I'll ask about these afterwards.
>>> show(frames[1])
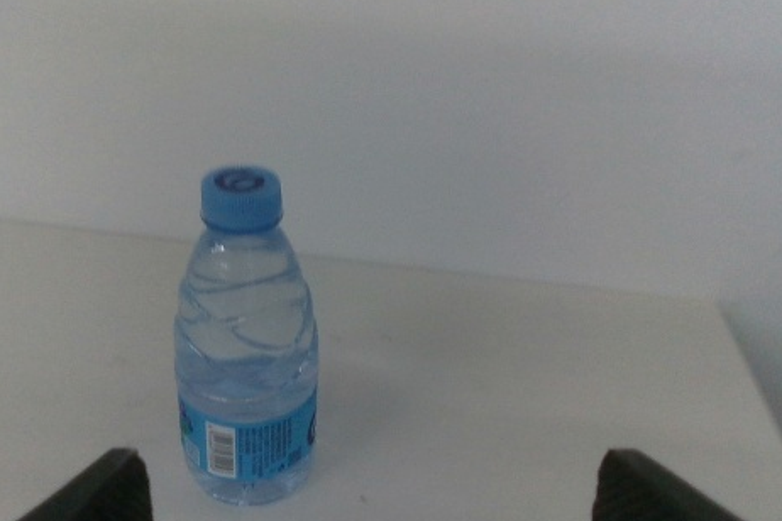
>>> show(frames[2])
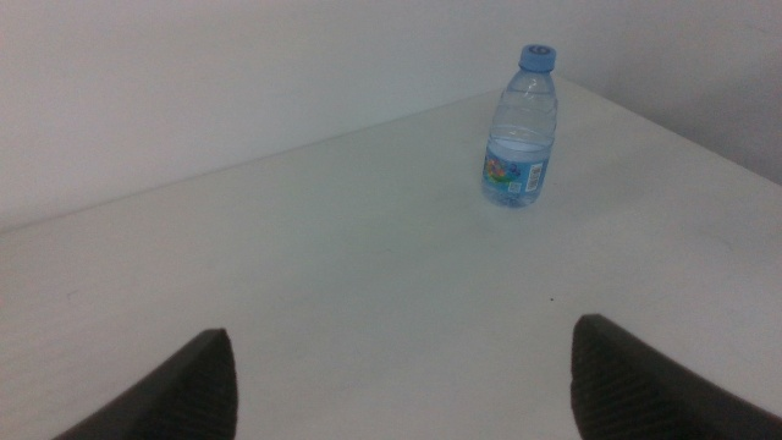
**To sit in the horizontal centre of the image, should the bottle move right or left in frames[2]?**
left

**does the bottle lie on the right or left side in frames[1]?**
left

